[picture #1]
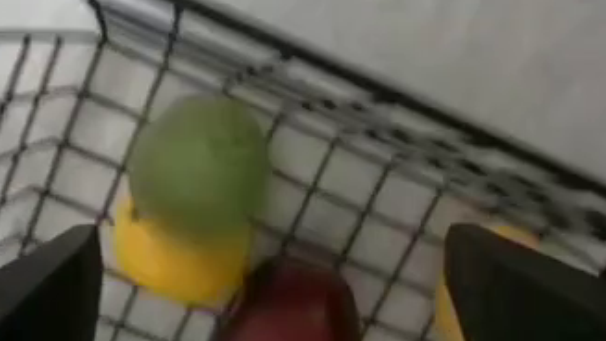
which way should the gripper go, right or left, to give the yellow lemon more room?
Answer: right
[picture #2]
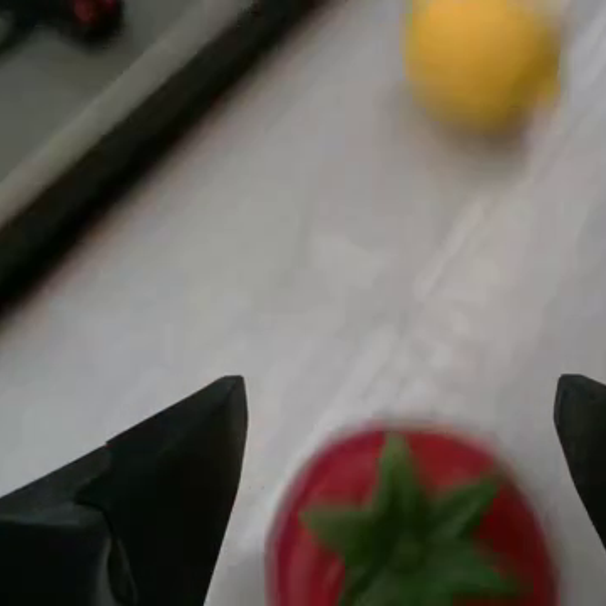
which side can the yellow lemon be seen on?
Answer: right
